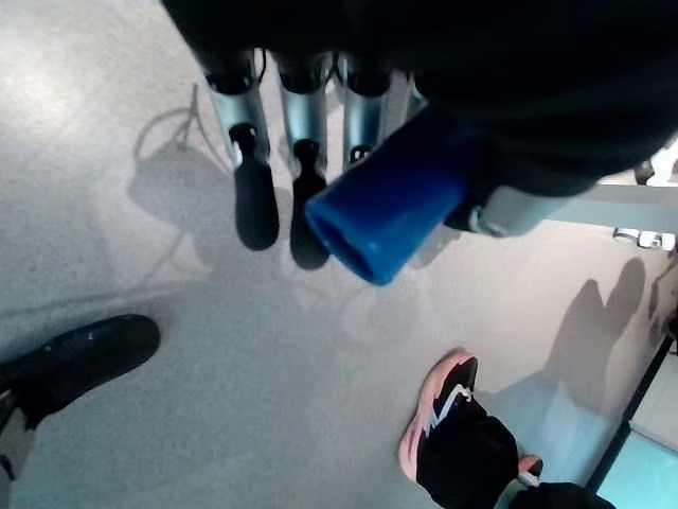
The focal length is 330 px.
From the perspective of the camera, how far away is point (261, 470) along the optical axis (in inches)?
21.18

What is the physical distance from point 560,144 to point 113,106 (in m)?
0.470

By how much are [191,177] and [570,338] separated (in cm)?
116.0

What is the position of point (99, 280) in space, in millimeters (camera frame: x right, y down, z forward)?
(-297, 8, 396)

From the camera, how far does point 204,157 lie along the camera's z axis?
0.431m

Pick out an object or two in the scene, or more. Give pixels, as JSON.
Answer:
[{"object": "blue grip", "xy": [388, 212]}]

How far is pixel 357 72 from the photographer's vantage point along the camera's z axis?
0.321 ft

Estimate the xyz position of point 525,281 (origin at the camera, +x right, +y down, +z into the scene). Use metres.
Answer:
(0.472, 0.021, 0.862)

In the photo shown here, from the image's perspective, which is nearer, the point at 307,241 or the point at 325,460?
the point at 307,241

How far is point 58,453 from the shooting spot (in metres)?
0.391

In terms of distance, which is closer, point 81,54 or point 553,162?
point 553,162

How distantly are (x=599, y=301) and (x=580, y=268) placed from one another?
210 mm

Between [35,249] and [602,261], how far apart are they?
1.382m

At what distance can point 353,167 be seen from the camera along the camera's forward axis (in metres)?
0.091

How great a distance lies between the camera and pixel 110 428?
1.375 ft

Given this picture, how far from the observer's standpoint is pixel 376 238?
0.264 ft

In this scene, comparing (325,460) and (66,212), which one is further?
(325,460)

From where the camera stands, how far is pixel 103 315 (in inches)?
15.90
